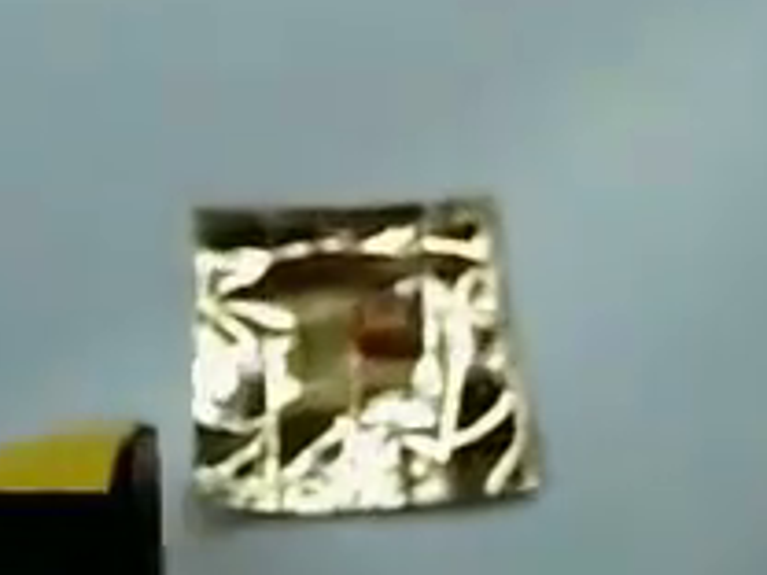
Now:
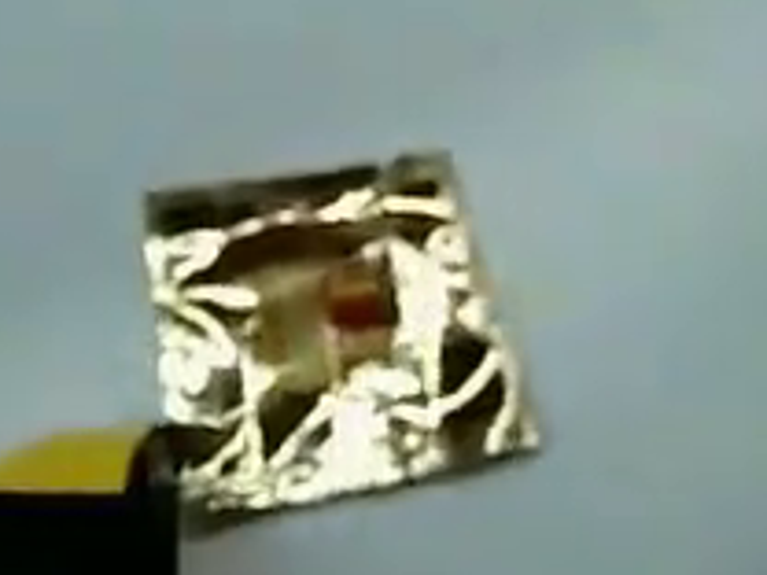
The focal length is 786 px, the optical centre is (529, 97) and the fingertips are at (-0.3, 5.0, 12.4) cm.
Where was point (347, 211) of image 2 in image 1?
[388, 246]
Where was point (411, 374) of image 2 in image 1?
[427, 407]
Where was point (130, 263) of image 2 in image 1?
[178, 273]
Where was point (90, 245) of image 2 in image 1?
[127, 271]
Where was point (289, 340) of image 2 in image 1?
[317, 362]
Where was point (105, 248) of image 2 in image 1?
[142, 275]
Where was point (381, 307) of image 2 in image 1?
[408, 341]
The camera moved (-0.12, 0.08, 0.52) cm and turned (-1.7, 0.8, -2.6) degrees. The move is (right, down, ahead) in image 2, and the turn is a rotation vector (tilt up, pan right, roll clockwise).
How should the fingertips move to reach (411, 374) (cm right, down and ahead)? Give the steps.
Match in image 1: (427, 407)
Lens distortion: too large to triangulate
Estimated depth ≈ 13.0 cm
Right of the camera ≈ -2.1 cm
Down from the camera ≈ 4.8 cm
From the fingertips = (right, down, depth) − fingertips = (-2.1, 4.8, 13.0) − (-0.3, 5.0, 12.4) = (-1.8, -0.2, 0.6) cm
If I closed now, would that point be between the fingertips? maybe
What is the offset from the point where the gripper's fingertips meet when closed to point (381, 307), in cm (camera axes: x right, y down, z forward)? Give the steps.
Match in image 1: (408, 341)
Lens distortion: small
Without the rotation = (408, 341) rotated by (1.7, -0.8, 2.6) degrees = (387, 310)
Parallax in x = 387 − 381 = 6 px, too small to triangulate
Estimated depth ≈ 13.6 cm
Right of the camera ≈ -2.7 cm
Down from the camera ≈ 3.8 cm
From the fingertips = (right, down, depth) − fingertips = (-2.7, 3.8, 13.6) − (-0.3, 5.0, 12.4) = (-2.4, -1.2, 1.2) cm
If I closed now, would that point be between the fingertips? maybe
